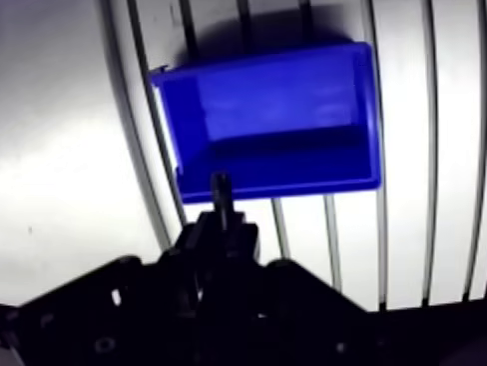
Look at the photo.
Operator: gripper aperture needed for the blue bin? [centimeters]
Robot: 9.9
